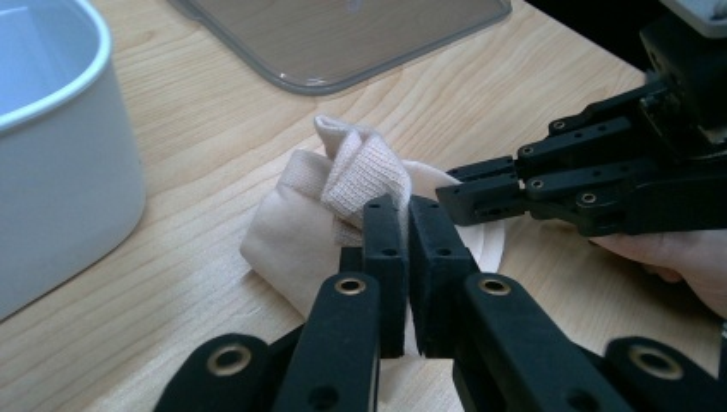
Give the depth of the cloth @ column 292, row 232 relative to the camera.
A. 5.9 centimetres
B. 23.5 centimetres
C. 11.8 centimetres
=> C.
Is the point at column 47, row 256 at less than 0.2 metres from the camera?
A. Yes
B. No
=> A.
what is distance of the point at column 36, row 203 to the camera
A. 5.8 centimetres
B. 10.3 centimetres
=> B.
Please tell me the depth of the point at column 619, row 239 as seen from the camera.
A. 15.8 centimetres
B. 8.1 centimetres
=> A.
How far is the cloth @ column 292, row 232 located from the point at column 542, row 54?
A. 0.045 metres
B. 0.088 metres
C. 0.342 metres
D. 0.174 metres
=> C.
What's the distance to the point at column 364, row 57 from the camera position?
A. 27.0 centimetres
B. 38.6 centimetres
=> A.
